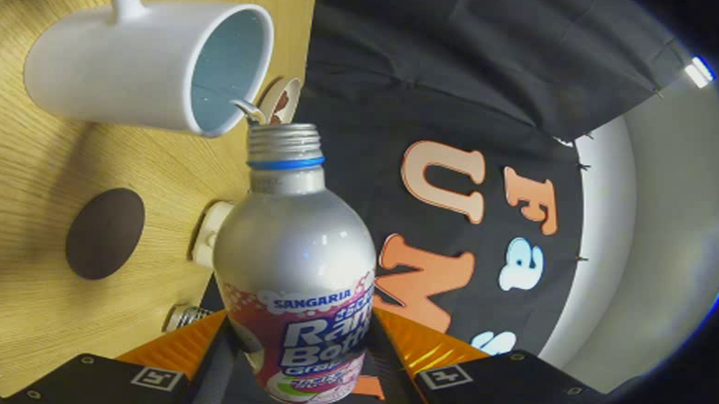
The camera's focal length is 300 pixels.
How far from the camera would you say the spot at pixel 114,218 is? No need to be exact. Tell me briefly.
About 198 millimeters from the camera.
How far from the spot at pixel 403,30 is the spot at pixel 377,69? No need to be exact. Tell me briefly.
approx 176 millimeters
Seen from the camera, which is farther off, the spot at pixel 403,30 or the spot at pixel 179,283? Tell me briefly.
I think the spot at pixel 403,30.
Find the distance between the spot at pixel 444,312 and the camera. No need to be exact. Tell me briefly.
831 millimeters or so.
